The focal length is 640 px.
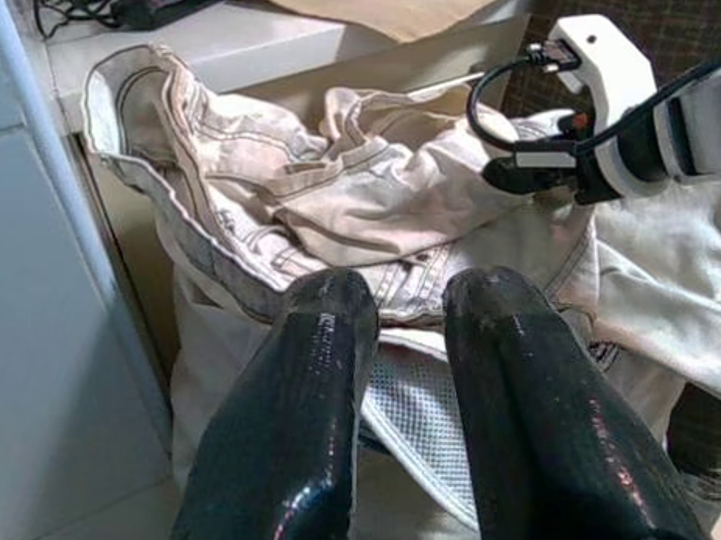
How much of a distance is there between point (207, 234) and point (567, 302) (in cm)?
21.1

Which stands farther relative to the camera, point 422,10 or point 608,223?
point 422,10

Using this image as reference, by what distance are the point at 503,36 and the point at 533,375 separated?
732mm

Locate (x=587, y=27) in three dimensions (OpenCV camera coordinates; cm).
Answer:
(14.1, -15.1, 38.6)

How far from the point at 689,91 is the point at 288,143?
272 millimetres

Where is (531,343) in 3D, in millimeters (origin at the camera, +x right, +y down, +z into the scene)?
(19, 8, 72)

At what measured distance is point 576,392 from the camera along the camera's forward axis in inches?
2.55

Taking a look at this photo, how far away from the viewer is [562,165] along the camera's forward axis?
1.246 ft

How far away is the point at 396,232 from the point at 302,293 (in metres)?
0.332

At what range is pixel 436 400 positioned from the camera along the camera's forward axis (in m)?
0.294

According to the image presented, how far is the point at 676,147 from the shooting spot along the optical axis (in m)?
0.330

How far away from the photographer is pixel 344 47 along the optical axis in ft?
2.028

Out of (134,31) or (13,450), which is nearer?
(13,450)

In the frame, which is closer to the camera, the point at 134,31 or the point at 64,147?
the point at 64,147

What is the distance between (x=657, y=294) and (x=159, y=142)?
1.062ft

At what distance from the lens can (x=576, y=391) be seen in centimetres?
6.5

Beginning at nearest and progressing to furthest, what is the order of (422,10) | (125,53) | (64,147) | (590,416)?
(590,416) < (64,147) < (125,53) < (422,10)

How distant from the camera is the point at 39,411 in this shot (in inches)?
15.62

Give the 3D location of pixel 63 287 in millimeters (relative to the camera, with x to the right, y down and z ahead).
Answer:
(-171, 10, 362)

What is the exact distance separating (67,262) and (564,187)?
0.993ft

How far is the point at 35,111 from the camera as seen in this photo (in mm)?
306

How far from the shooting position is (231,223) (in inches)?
14.99

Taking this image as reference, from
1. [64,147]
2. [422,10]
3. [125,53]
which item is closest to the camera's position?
[64,147]
